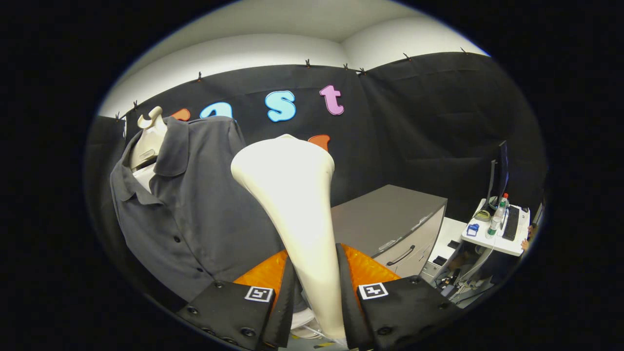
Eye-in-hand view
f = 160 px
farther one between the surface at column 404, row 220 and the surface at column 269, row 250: The surface at column 404, row 220.
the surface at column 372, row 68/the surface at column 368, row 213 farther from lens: The surface at column 372, row 68.
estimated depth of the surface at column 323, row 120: 1.063 m.
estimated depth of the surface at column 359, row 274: 0.084 m.
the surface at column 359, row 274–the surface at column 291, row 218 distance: 0.066 m.
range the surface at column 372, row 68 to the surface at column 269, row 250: 1.773 m.
